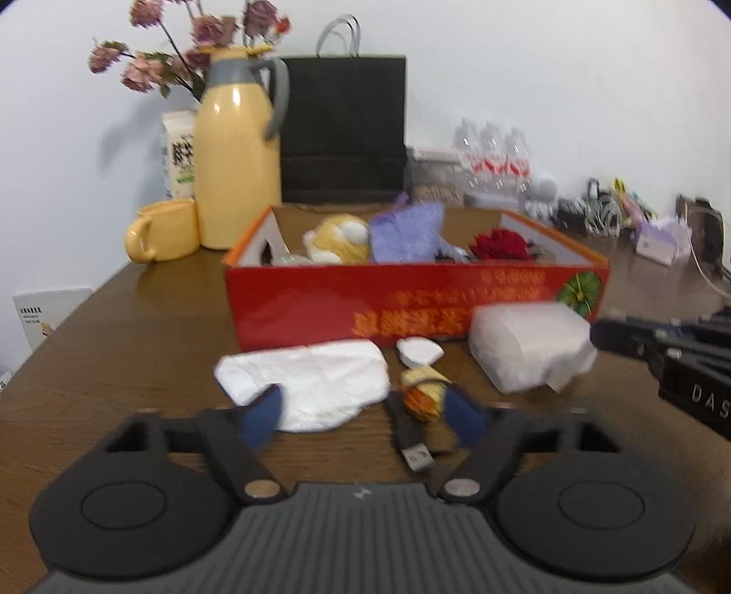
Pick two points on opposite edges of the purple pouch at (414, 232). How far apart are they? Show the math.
True size ≈ 5.9 cm
Endpoints: (369, 233), (440, 232)
Apparent size = sqrt((440 - 369)^2 + (233 - 232)^2) = 71 px
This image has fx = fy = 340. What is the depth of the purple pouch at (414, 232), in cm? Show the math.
Depth = focal length * true size / apparent size = 340 * 5.9 / 71 = 28.3 cm
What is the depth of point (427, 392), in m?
0.196
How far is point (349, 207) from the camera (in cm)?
42.6
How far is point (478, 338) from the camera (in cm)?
23.2
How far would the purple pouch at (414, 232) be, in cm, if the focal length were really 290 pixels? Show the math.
Depth = focal length * true size / apparent size = 290 * 5.9 / 71 = 24.1 cm
